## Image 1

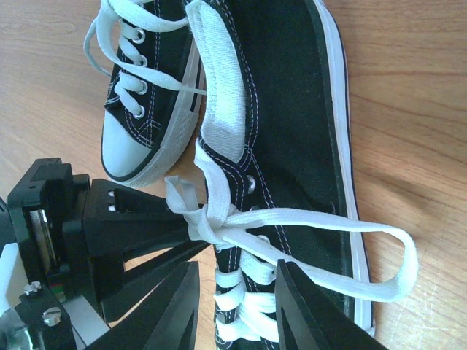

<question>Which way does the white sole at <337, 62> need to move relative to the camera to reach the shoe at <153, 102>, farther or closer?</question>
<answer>farther</answer>
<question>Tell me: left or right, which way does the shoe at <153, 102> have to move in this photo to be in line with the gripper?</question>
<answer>right</answer>
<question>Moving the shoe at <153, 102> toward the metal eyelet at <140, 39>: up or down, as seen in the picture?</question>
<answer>up</answer>
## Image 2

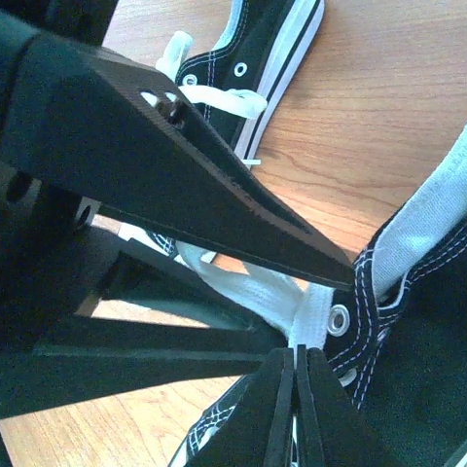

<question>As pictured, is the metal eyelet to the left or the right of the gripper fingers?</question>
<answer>right</answer>
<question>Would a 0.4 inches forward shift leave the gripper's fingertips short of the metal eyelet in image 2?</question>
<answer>yes</answer>
